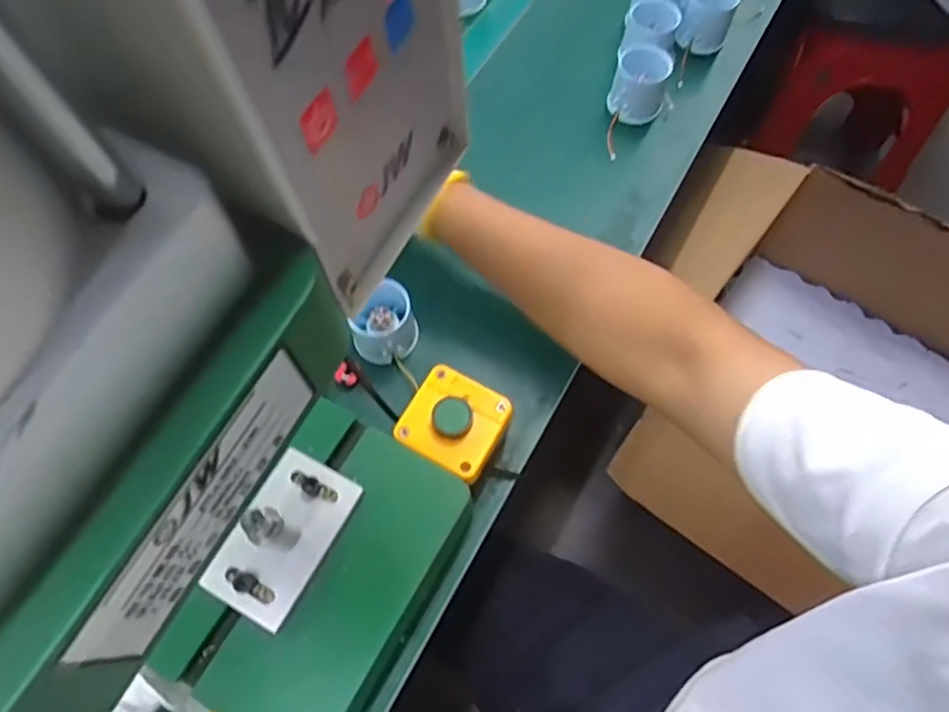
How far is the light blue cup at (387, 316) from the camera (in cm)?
51.4
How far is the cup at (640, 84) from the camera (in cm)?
62.4
